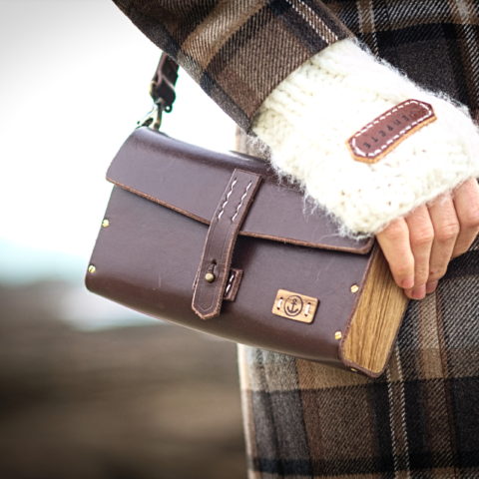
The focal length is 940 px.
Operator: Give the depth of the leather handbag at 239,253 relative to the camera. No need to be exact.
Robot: The camera is 64 cm from the leather handbag at 239,253.
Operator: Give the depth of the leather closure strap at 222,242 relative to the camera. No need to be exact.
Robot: The camera is 64 cm from the leather closure strap at 222,242.
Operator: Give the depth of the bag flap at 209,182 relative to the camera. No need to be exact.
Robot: The camera is 67 cm from the bag flap at 209,182.
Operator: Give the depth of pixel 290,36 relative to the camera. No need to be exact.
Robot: The camera is 60 cm from pixel 290,36.
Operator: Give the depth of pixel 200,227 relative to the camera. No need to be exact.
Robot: The camera is 66 cm from pixel 200,227.
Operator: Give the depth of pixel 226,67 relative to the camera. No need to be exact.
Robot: The camera is 62 cm from pixel 226,67.
